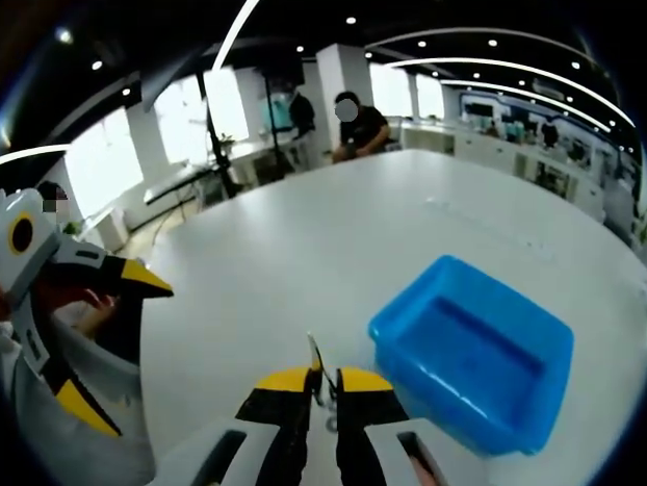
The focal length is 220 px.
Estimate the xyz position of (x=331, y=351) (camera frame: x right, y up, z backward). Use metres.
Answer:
(0.007, -0.101, -0.188)

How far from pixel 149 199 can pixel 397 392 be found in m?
0.769

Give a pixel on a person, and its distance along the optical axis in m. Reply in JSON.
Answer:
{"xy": [357, 124], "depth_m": 1.898}

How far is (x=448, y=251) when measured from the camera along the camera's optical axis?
0.287 metres

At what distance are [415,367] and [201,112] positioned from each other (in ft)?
2.935

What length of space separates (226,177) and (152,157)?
3.519 m

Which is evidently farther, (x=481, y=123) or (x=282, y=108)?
(x=481, y=123)

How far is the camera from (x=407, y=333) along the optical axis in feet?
0.618

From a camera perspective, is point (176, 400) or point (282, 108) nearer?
point (176, 400)

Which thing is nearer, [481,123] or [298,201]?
[298,201]

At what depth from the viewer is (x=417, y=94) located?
4.035 meters

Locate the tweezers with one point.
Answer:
(315,358)

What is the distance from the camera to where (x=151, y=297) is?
13.1 cm

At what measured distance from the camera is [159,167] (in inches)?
115.63

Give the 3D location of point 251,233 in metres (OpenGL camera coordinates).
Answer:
(-0.140, 0.019, -0.411)

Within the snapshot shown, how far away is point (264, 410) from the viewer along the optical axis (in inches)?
2.24

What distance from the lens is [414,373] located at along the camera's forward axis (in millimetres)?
124

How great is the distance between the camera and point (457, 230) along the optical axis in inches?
12.98

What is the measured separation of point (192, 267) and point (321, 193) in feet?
1.142
